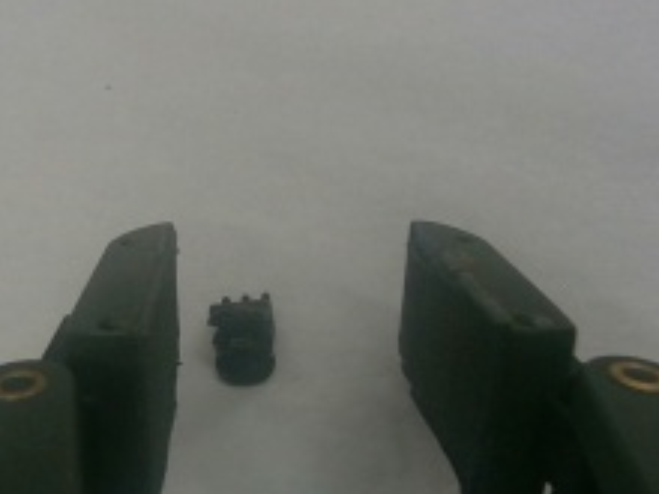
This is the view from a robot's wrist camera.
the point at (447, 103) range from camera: 14.5 cm
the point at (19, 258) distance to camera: 12.6 cm
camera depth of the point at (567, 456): 7.4 cm
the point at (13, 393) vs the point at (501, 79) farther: the point at (501, 79)
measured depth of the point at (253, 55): 15.1 cm
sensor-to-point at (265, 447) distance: 11.0 cm
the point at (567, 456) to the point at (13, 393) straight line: 6.1 cm
